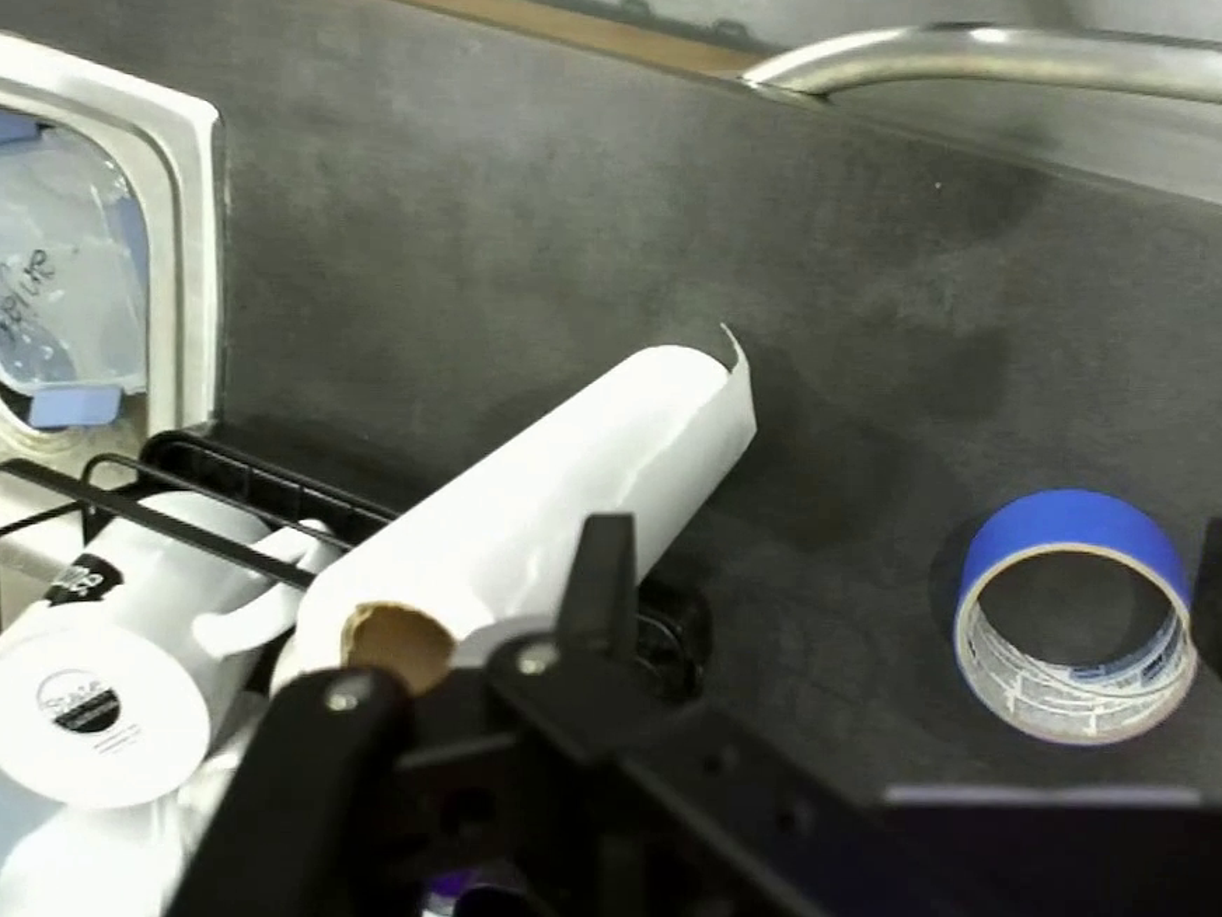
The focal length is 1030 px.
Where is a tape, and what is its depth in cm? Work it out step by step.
Location: (1081, 704)
Edges: (1075, 490), (1075, 743)
Apparent size = 743 - 490 = 253 px
Physical size: about 9.6 cm
Depth = focal length * physical size / apparent size = 1030 * 9.6 / 253 = 39.1 cm
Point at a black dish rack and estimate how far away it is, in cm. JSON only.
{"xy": [184, 459], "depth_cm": 47.6}
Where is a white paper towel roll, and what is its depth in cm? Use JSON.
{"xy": [638, 445], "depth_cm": 34.1}
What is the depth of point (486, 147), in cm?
42.8
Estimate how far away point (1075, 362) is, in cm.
38.8
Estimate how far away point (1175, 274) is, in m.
0.37
